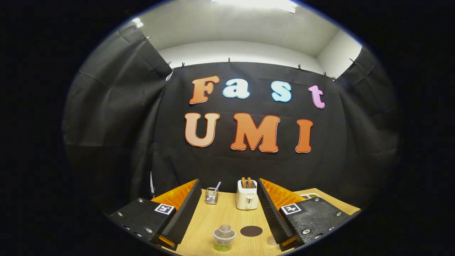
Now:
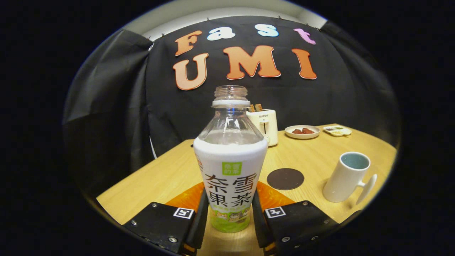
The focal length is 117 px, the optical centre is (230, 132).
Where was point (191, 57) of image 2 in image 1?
[203, 113]
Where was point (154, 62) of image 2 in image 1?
[168, 99]
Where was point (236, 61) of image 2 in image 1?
[242, 131]
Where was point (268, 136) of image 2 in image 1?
[250, 204]
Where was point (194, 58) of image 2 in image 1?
[206, 115]
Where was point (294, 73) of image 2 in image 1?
[291, 147]
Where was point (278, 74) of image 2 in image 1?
[276, 149]
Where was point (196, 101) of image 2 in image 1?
[198, 157]
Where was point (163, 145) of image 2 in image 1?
[162, 180]
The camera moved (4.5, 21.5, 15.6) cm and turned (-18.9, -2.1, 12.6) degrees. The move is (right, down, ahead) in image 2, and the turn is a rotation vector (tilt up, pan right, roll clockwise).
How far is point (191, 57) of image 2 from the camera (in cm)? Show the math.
Same point in image 1: (203, 113)
Lens distortion: too large to triangulate
Depth: about 64.6 cm
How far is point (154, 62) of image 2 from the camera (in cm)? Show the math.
Same point in image 1: (168, 99)
Lens distortion: too large to triangulate
Depth: about 67.5 cm
